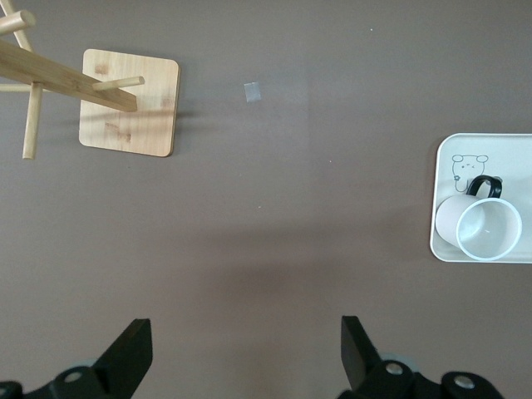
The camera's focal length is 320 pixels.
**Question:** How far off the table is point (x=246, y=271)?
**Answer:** 0.000 metres

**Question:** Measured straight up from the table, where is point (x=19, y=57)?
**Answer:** 0.262 metres

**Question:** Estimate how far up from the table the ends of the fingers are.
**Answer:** 0.405 metres

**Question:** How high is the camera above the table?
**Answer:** 0.559 metres

